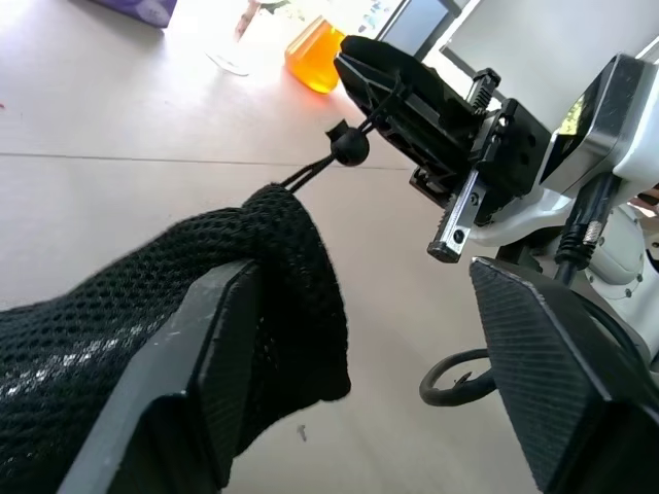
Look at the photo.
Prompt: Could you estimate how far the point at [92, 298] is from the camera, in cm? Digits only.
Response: 10.0

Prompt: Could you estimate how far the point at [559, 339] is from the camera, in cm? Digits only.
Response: 6.5

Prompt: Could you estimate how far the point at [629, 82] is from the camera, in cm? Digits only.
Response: 12.6

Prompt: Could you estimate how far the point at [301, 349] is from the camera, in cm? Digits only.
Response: 10.5

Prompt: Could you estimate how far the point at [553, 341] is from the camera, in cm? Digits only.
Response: 6.6

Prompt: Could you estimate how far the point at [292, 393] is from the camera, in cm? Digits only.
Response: 11.0

